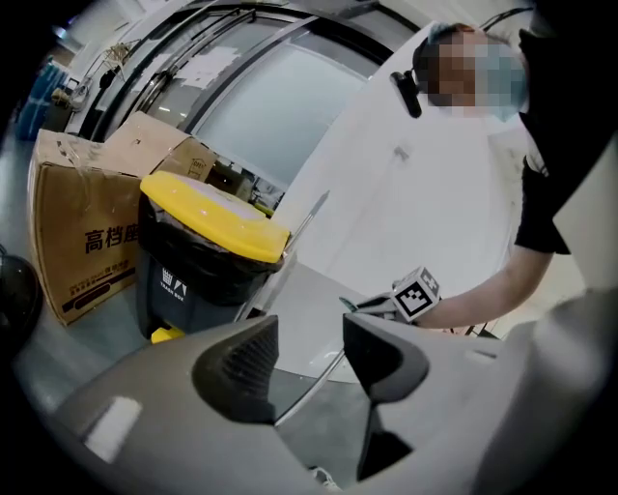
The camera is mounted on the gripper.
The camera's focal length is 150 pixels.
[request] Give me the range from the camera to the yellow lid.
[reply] 215 mm
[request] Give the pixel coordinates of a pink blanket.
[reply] not in frame
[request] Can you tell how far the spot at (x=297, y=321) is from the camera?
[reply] 484 mm
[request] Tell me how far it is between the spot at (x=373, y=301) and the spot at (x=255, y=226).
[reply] 335 mm
